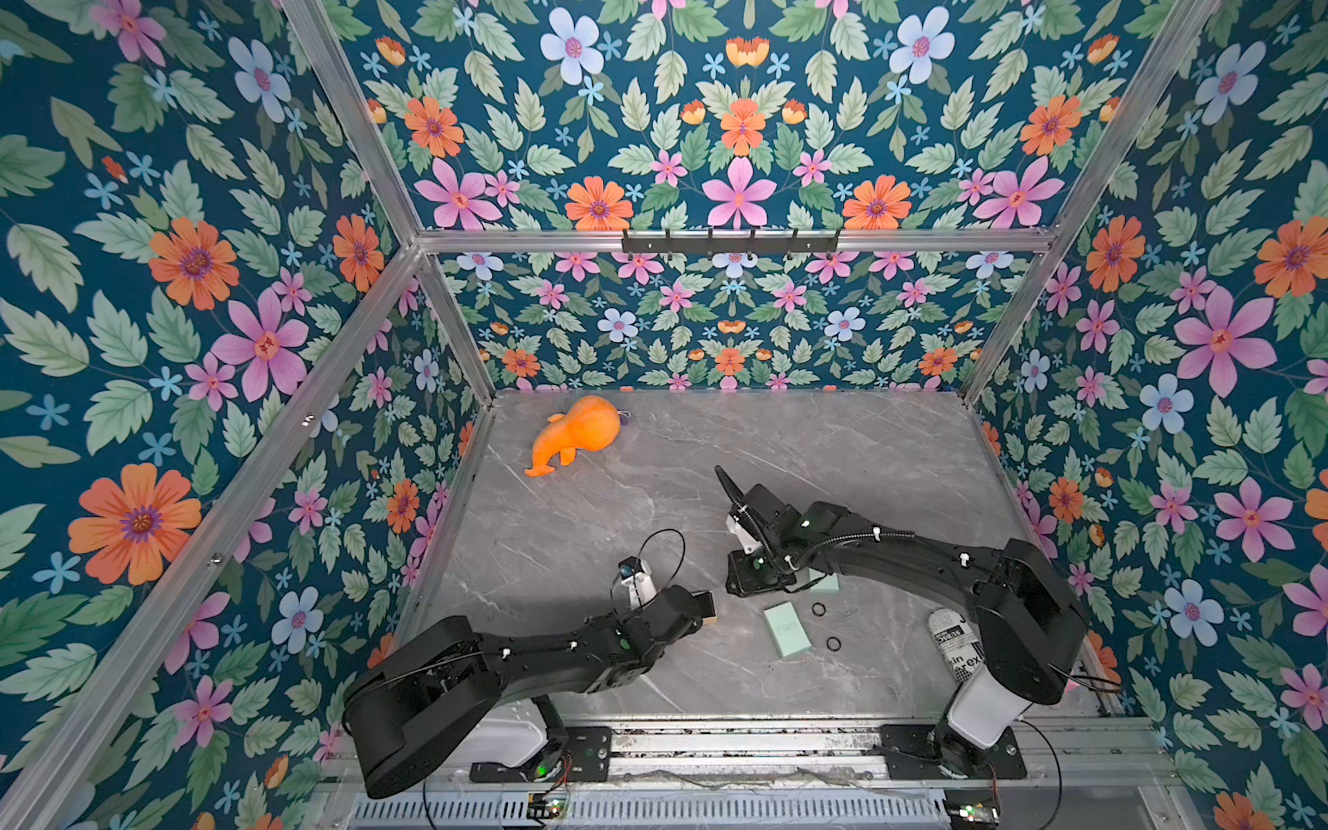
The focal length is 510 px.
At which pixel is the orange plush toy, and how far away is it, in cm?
(593, 423), 108.3 cm
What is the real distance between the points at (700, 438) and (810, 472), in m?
0.256
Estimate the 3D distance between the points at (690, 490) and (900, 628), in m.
0.467
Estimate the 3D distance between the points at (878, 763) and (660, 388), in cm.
87.2
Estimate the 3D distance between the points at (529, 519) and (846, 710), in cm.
66.9
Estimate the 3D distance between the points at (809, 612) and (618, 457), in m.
0.508
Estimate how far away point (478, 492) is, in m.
1.057
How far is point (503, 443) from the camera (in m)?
1.136
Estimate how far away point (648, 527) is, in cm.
100.3
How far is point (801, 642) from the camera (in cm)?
83.8
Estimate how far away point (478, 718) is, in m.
0.437
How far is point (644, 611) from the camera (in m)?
0.687
